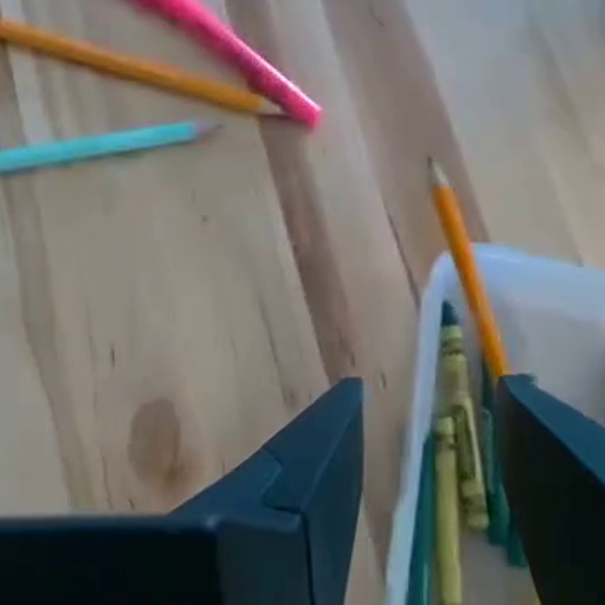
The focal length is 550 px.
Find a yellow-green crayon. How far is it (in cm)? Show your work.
Position in the image: (452, 347)
Opposite edges: (443, 306), (477, 529)
Size in pixels = √((477 − 443)² + (529 − 306)²) = 226 px
True size ≈ 8.8 cm
Depth = focal length × true size ÷ size in pixels = 550 × 8.8 ÷ 226 = 21.4 cm
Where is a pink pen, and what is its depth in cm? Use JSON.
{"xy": [209, 36], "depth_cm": 23.6}
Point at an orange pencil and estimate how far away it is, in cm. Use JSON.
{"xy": [138, 68], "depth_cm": 22.2}
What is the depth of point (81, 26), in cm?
22.4
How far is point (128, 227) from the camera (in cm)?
20.9
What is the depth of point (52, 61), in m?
0.22
